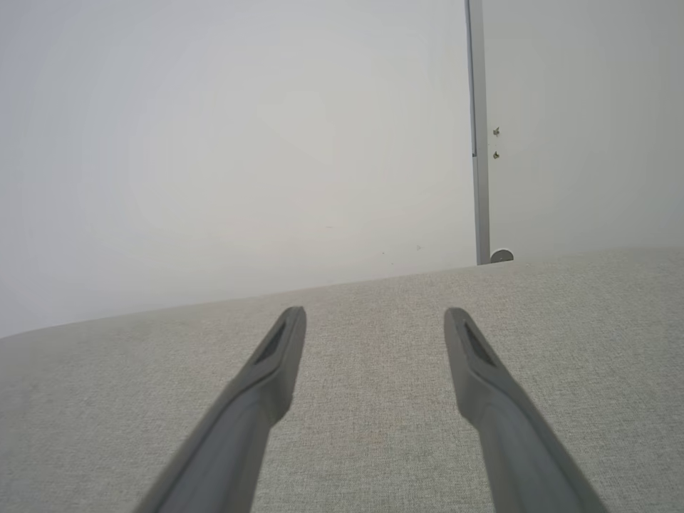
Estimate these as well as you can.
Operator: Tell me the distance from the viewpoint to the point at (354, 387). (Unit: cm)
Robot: 27.3 centimeters
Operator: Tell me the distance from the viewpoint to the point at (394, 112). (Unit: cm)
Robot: 52.6 centimeters
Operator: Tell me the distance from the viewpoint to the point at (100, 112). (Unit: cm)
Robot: 58.1 centimeters
